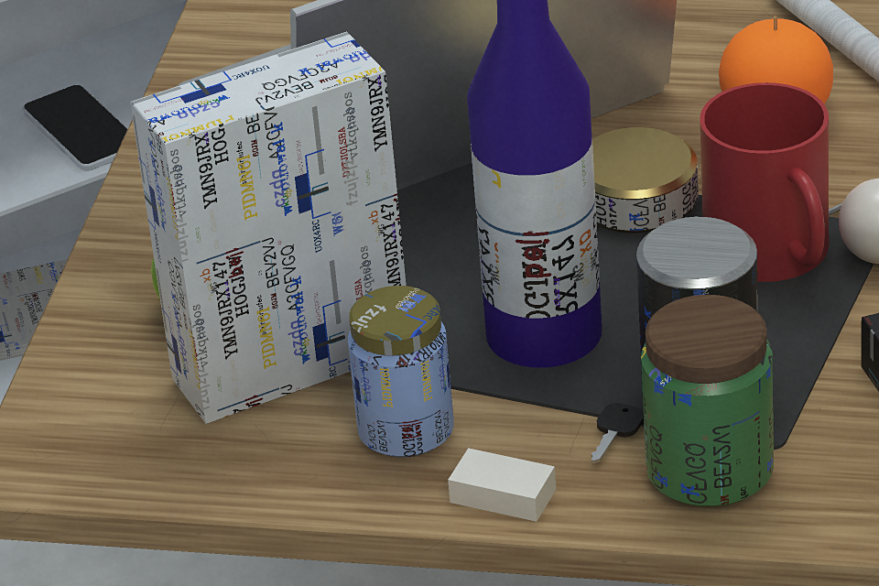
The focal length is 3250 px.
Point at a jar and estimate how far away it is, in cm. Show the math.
Position in the image: (400, 372)
Edges: (392, 285), (407, 456)
Span in pixels = √((407 − 392)² + (456 − 285)²) = 172 px
Physical span ≈ 10.7 cm
Distance = focal length × physical span ÷ span in pixels = 3250 × 10.7 ÷ 172 = 202.2 cm
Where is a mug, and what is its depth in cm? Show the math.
Position in the image: (769, 173)
Edges: (764, 82), (764, 281)
Span in pixels = 281 − 82 = 199 px
Physical span ≈ 13.2 cm
Distance = focal length × physical span ÷ span in pixels = 3250 × 13.2 ÷ 199 = 215.6 cm
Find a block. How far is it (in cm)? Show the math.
Position in the image: (502, 484)
Edges: (451, 473), (551, 495)
Span in pixels = √((551 − 451)² + (495 − 473)²) = 102 px
Physical span ≈ 6.3 cm
Distance = focal length × physical span ÷ span in pixels = 3250 × 6.3 ÷ 102 = 200.7 cm
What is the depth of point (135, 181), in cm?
230.3
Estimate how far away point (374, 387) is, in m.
1.996
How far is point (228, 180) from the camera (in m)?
1.977
